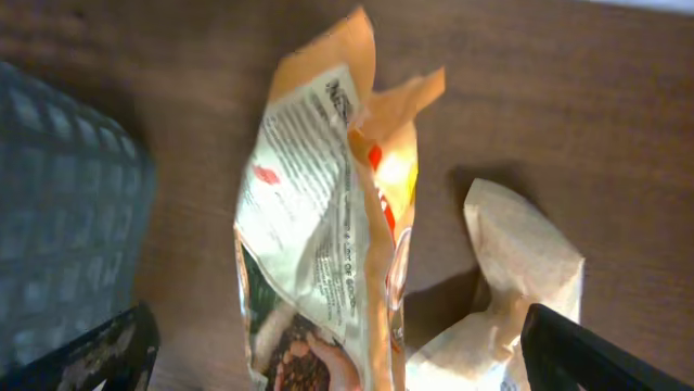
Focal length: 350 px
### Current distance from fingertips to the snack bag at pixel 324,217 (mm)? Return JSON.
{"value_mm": 77}

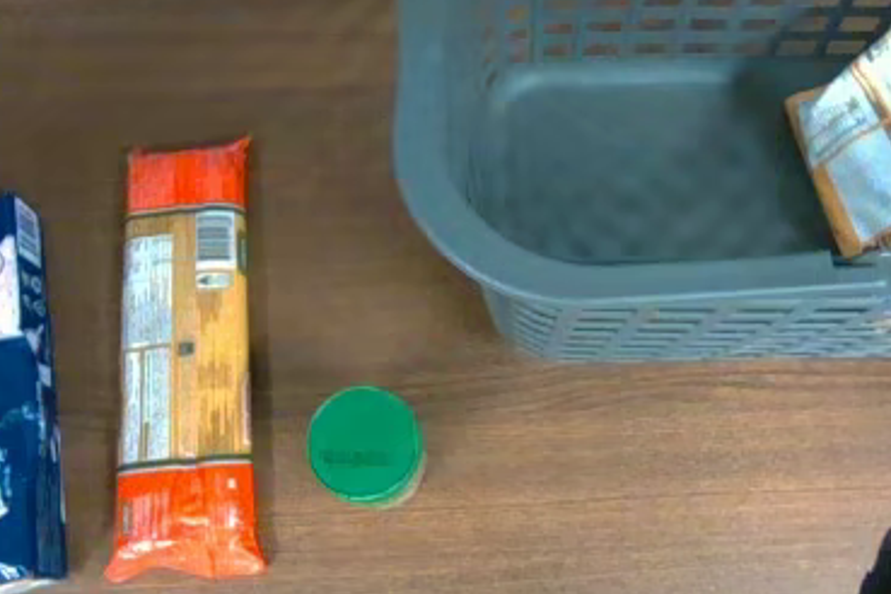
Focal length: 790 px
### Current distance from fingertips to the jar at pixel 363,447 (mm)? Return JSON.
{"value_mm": 362}

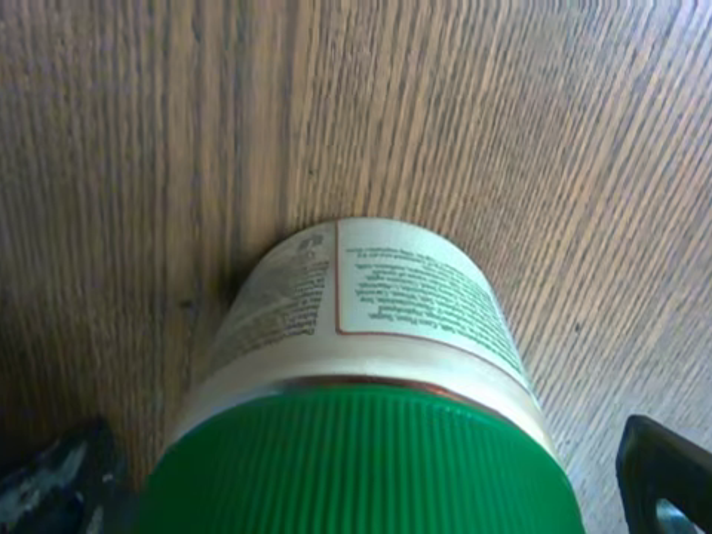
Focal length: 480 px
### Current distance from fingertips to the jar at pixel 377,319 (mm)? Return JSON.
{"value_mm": 35}

